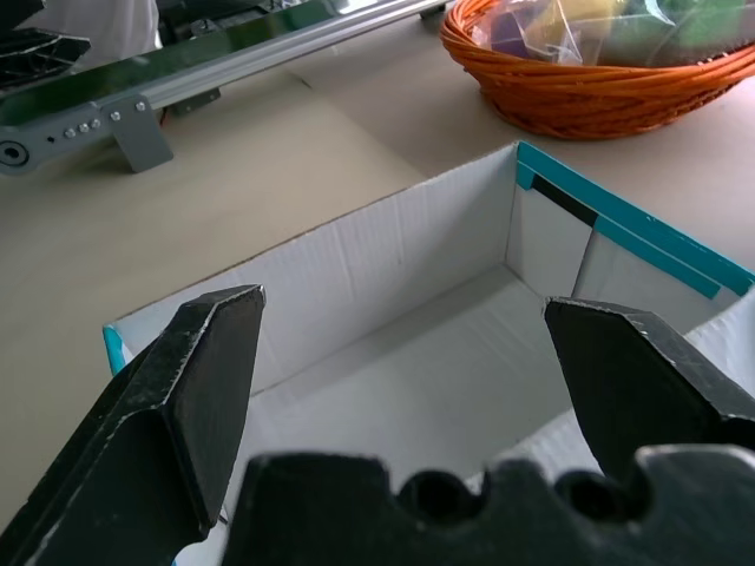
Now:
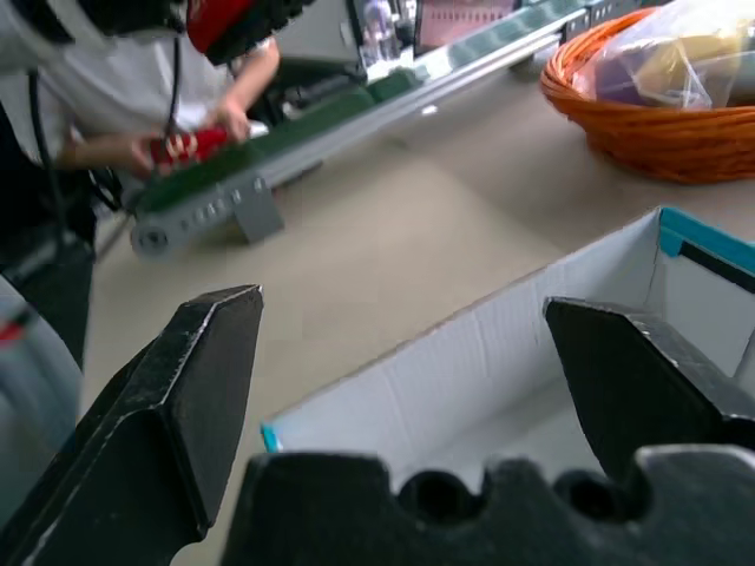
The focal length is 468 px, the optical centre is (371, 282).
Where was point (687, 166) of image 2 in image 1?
[561, 122]
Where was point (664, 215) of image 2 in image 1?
[521, 150]
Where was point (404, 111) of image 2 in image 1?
[305, 46]
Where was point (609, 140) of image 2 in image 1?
[497, 92]
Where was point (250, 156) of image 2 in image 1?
[135, 74]
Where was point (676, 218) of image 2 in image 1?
[532, 154]
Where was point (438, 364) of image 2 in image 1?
[299, 278]
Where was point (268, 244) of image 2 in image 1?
[152, 173]
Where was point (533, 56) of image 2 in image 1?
[445, 5]
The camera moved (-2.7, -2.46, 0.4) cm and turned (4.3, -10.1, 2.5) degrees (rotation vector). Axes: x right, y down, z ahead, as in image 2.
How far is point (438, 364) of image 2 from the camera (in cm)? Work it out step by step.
In image 1: (299, 278)
Lens distortion: small
Corrected for the turn = (299, 278) rotated by (-4.3, 10.1, -2.5) degrees = (383, 314)
Parallax in x = 383 - 438 = -55 px
Pixels from centre = 383 - 371 = 12 px
Depth = (focal length * move right - pixels from centre * move ahead) / parallax = (468 * (-2.7) - 12 * 0.4) / (-55) = (-1263.6 - 4.8) / (-55) = -1268.4 / (-55) = 23.1 cm
